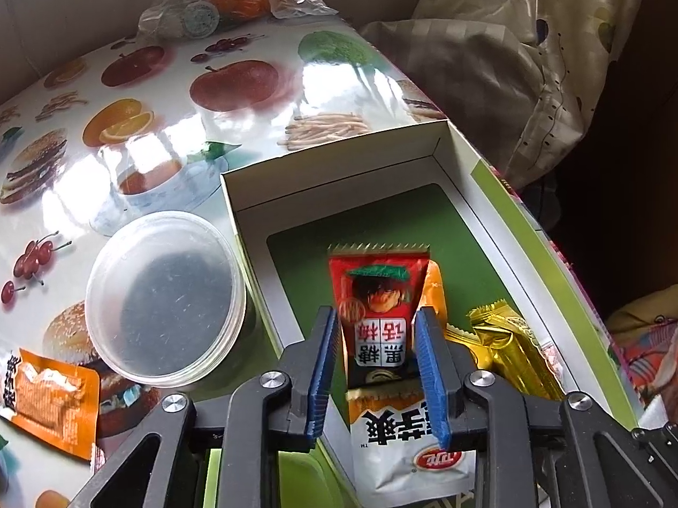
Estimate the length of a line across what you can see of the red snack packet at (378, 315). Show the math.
Physical span ≈ 5.7 cm
Endpoints: (378, 245), (378, 381)
Apparent span = 381 - 245 = 136 px
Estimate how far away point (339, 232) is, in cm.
18.9
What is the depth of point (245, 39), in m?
0.298
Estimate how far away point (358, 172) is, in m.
0.202
